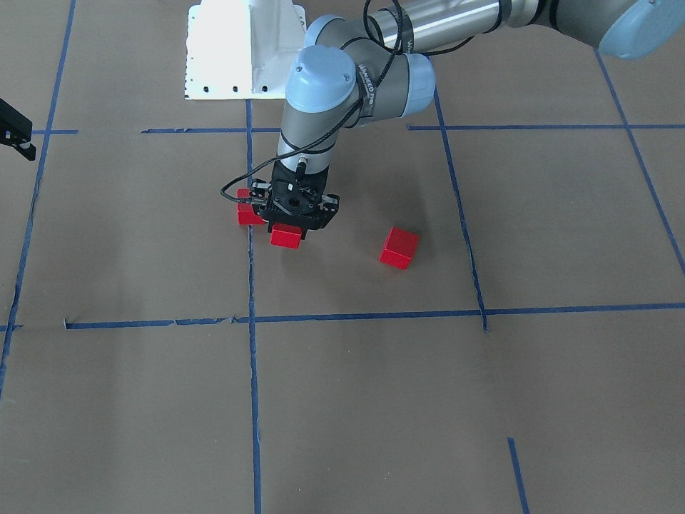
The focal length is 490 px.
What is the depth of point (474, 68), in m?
1.090
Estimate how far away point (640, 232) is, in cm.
93.5
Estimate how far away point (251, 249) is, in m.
0.888
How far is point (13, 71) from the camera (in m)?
1.027
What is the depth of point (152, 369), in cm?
79.0
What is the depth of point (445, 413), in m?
0.783
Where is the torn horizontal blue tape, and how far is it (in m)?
(120, 324), 0.820 m
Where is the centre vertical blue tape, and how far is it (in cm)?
(255, 412), 77.6 cm
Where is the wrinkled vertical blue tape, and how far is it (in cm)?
(447, 153), 99.7 cm
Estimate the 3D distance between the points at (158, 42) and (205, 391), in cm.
76.2
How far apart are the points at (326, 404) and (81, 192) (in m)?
0.588
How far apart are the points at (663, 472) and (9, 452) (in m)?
0.996
